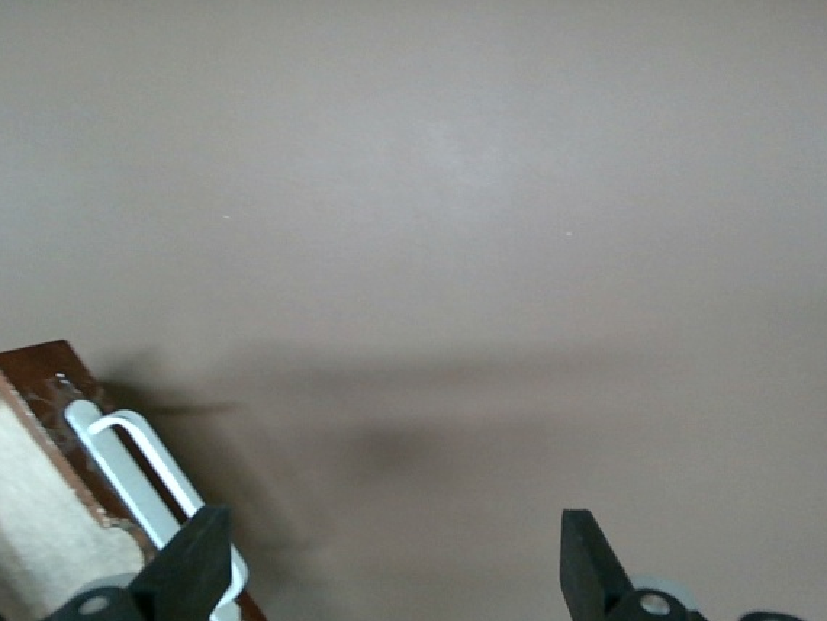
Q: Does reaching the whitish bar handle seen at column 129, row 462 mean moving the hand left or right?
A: left
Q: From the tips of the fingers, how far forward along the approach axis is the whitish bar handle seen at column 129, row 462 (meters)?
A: 0.238
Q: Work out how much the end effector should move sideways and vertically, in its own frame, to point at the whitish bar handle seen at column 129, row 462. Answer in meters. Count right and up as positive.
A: (-0.211, -0.101)
